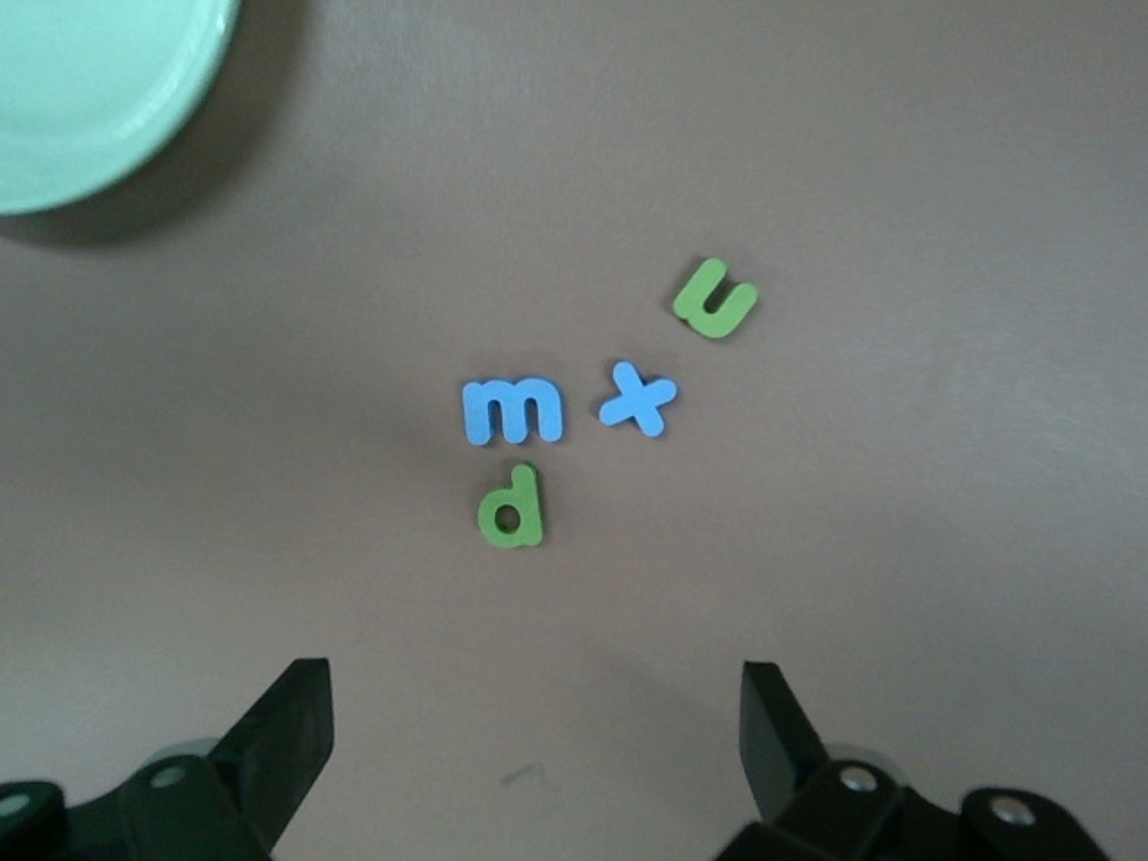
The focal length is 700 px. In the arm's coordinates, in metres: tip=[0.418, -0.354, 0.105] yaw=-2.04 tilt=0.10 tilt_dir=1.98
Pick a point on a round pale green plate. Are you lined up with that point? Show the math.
Round pale green plate: at (101, 76)
Where the gripper would land: (572, 546)
Offset right in the picture ≈ -0.166 m
Offset up in the picture ≈ 0.179 m
Picture right, in the arm's axes = (cos(yaw), sin(yaw)) = (cos(-2.04), sin(-2.04)) = (-0.452, -0.892)
Picture up, in the arm's axes = (-sin(yaw), cos(yaw)) = (0.892, -0.452)
Move = offset right × picture right + offset up × picture up = -0.166 × (-0.452, -0.892) + 0.179 × (0.892, -0.452) = (0.235, 0.067) m
New position = tip + move = (0.418, -0.354) + (0.235, 0.067) = (0.653, -0.287) m
Length of the move = √(0.235² + 0.067²) = 0.244 m
Lined up (within 0.02 m)? 0.244 ≥ 0.02, so no
